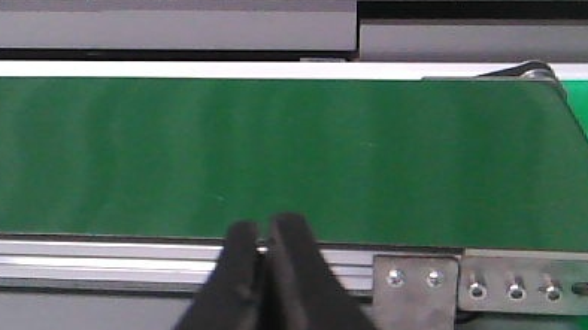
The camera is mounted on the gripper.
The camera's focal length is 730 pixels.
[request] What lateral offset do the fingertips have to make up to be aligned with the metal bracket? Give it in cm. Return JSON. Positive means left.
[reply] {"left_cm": -5.8}
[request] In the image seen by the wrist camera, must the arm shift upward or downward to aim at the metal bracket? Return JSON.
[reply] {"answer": "down"}
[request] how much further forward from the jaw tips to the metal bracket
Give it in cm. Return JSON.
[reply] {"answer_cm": 14.9}
